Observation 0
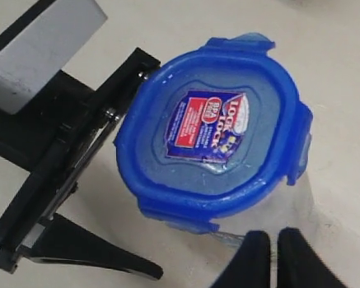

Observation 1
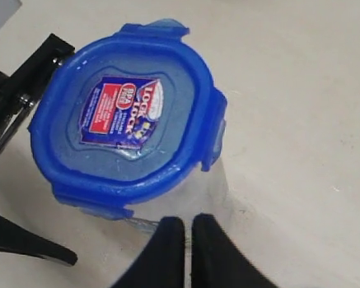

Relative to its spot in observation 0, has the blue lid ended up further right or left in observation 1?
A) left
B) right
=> A
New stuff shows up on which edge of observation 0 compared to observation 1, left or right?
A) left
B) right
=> A
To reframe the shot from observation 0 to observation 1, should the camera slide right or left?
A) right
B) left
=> A
